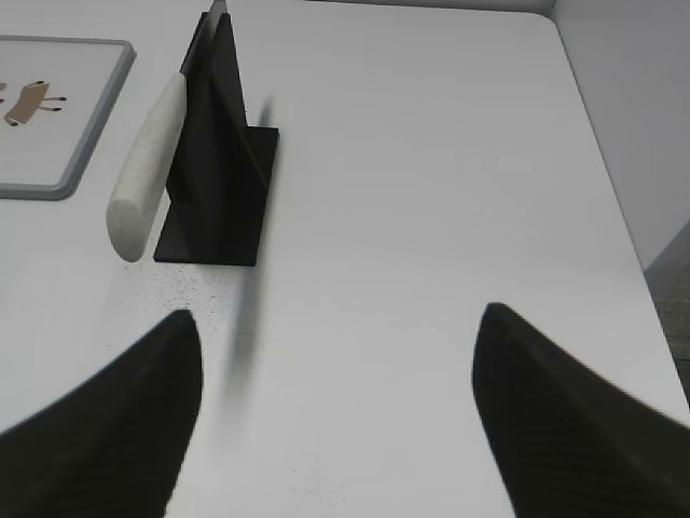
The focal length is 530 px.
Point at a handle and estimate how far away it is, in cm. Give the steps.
Position in the image: (137, 191)
Endpoints: (127, 158), (168, 171)
Size in the image = sqrt((168 - 127)^2 + (171 - 158)^2) = 43 px
True size: about 2.2 cm
Depth = focal length * true size / size in the image = 530 * 2.2 / 43 = 27.1 cm
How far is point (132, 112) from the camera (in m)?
0.52
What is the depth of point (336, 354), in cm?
37.1
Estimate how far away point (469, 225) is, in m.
0.44
